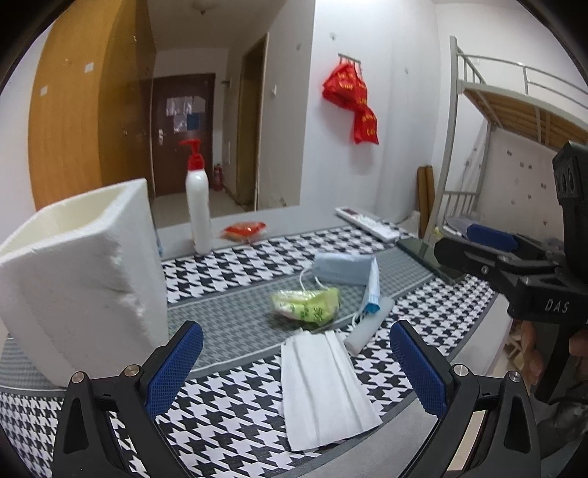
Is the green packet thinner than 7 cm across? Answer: Yes
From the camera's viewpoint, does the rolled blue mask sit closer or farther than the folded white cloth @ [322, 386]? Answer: Farther
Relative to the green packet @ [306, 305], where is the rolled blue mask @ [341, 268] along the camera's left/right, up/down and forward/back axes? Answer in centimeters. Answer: 5 cm right, then 4 cm up, then 7 cm forward
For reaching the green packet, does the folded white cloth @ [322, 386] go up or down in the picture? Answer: Up
